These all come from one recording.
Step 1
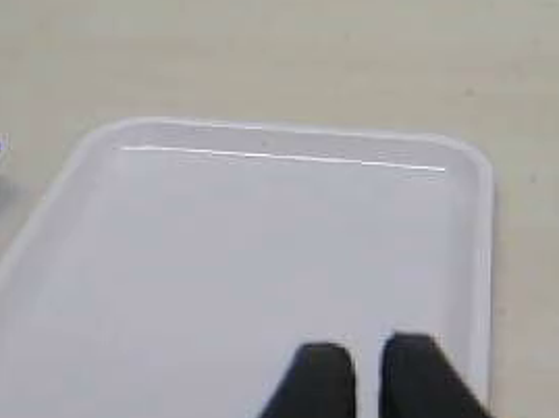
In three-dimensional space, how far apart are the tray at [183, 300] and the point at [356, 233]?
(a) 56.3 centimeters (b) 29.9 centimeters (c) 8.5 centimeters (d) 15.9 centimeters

(c) 8.5 centimeters

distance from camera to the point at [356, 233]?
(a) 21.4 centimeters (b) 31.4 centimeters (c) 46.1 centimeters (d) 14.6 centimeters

(c) 46.1 centimeters

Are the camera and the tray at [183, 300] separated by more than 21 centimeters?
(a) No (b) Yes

(b) Yes

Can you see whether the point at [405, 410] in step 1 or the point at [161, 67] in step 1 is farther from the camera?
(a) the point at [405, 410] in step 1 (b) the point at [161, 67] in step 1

(b) the point at [161, 67] in step 1

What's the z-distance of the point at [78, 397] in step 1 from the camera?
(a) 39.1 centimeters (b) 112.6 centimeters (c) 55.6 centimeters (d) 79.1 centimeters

(a) 39.1 centimeters

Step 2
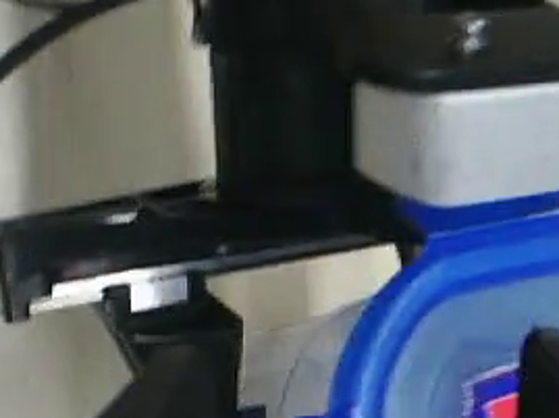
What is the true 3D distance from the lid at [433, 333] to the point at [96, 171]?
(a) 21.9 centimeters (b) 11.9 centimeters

(a) 21.9 centimeters

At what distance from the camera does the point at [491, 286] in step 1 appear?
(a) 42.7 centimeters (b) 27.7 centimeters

(a) 42.7 centimeters

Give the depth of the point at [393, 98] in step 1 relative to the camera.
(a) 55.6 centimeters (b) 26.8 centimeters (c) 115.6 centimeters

(a) 55.6 centimeters

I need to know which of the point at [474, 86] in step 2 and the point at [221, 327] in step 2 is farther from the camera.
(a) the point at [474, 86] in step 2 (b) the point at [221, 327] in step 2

(b) the point at [221, 327] in step 2

